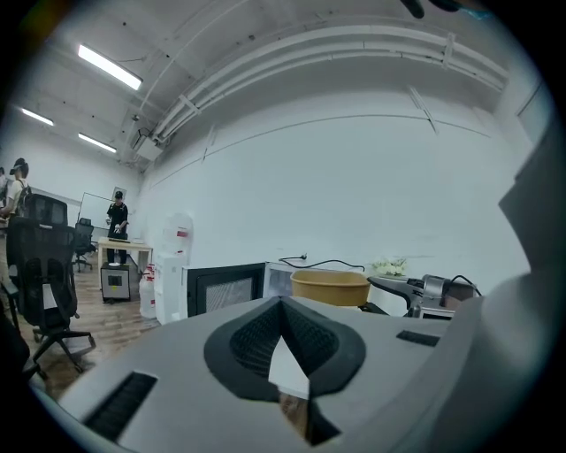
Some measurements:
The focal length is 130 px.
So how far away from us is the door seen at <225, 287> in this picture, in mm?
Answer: Maybe 437 millimetres.
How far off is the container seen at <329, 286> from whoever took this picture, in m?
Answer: Roughly 0.219 metres from the viewpoint.
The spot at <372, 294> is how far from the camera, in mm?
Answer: I'd say 692 millimetres.
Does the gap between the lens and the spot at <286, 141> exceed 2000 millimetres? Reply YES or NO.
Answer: NO
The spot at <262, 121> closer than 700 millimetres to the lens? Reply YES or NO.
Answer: NO
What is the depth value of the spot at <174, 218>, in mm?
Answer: Maybe 1397 millimetres.
